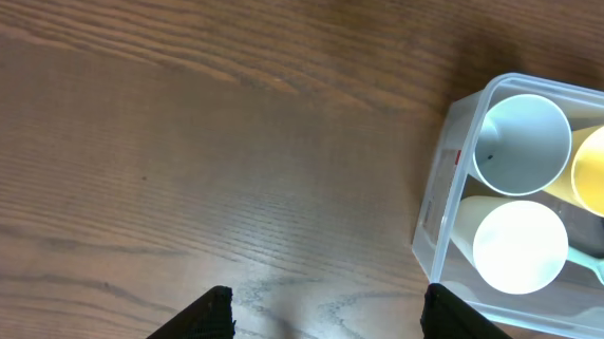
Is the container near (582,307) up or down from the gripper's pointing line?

Move down.

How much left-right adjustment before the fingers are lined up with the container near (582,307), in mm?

Should be 290 mm to the right.

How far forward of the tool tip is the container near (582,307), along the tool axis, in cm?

About 20.5 cm.

